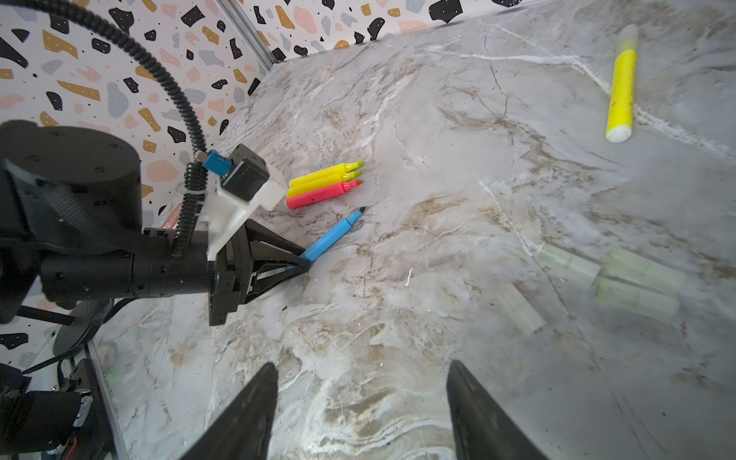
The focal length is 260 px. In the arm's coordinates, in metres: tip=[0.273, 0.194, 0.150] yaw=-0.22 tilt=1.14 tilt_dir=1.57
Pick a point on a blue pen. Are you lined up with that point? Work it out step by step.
Blue pen: pixel (341, 229)
Spot straight below the gripper: (439, 400)
Error right in the image ≈ -0.082 m
Error up in the image ≈ 0.163 m
Image right, in the arm's axes = (cos(yaw), sin(yaw)) = (cos(-0.22), sin(-0.22)) = (0.976, -0.218)
Image up, in the arm's axes = (-sin(yaw), cos(yaw)) = (0.218, 0.976)
Move = error right * image right + error up * image up = -0.082 * (0.976, -0.218) + 0.163 * (0.218, 0.976) = (-0.044, 0.177) m
Goal = tip + move = (0.273, 0.194) + (-0.044, 0.177) = (0.229, 0.371) m
Distance to move = sqrt((-0.044)^2 + 0.177^2) = 0.182 m
Lined up (within 0.02 m)? 0.182 >= 0.02, so no
